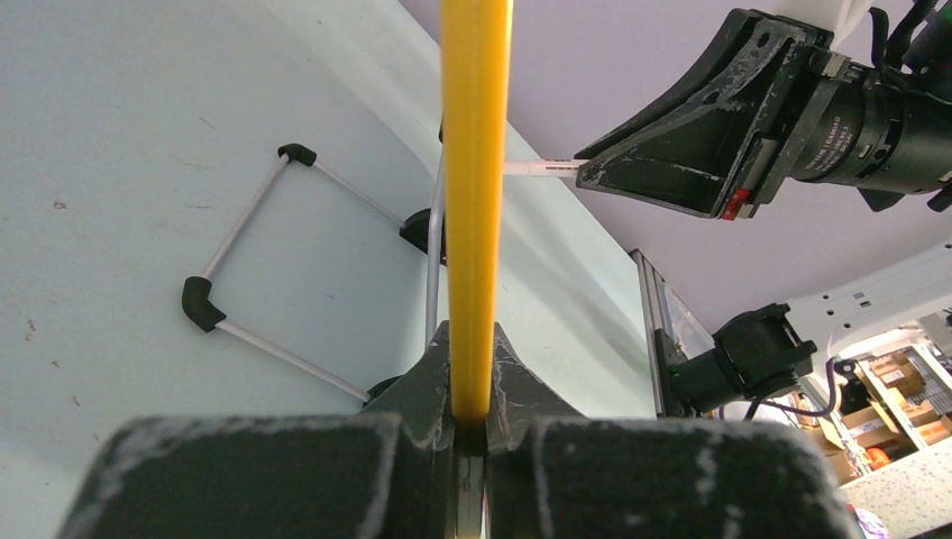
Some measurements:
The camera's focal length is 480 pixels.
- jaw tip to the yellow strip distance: 8.8 cm.
